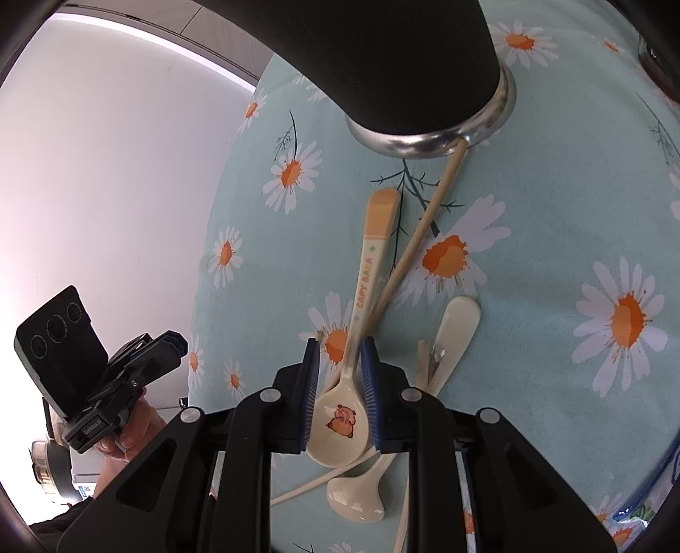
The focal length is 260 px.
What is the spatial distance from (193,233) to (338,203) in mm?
1329

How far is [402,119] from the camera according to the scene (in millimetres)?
111

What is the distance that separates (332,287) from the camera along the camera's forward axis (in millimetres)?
154

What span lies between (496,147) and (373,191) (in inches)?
3.00

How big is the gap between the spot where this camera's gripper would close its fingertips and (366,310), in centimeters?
2.6

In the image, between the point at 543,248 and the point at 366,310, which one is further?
the point at 366,310

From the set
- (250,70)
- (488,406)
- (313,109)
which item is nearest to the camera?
(488,406)

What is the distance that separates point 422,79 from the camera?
3.21 inches

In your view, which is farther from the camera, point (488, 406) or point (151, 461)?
point (488, 406)

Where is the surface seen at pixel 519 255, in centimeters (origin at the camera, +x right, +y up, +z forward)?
(8.1, 1.2, 9.6)

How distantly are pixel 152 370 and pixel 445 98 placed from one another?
215 millimetres

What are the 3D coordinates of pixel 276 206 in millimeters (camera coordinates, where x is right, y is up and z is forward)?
(-47, 60, 195)

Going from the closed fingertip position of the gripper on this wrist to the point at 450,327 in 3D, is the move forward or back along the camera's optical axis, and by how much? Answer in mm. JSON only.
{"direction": "back", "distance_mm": 21}

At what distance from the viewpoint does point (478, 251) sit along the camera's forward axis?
0.353 feet

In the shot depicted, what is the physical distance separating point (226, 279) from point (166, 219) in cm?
118.4

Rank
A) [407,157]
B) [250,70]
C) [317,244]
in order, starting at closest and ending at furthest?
[407,157]
[317,244]
[250,70]

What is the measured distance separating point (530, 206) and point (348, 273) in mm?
105

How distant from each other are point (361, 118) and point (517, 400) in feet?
0.544

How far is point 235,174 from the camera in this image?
24.5cm

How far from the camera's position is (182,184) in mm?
1104

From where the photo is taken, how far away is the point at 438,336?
112 millimetres

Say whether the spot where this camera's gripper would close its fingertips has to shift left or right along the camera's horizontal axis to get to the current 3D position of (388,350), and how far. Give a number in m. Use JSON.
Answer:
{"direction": "right", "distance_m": 0.025}

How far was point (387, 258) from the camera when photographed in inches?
5.31

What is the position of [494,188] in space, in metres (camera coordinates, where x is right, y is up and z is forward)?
(0.076, 0.046, 0.104)

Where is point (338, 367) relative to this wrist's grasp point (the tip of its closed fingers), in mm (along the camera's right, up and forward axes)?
(0, -11, 13)

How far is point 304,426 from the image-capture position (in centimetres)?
7.0
